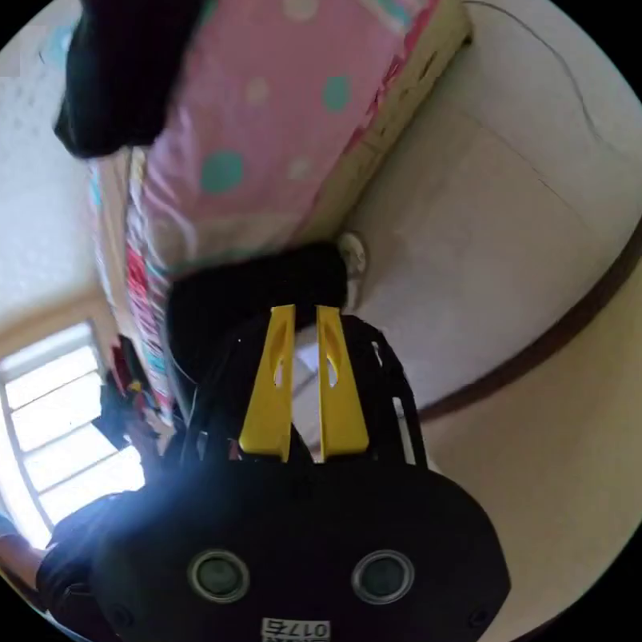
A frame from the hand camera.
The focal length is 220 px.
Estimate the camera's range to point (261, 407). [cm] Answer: 6.8 centimeters
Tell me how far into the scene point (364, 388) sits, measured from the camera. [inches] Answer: 3.0 inches
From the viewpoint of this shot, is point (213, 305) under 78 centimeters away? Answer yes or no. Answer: Yes
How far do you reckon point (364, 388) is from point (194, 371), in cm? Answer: 29.8 centimeters
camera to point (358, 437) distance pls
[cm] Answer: 6.2 centimeters
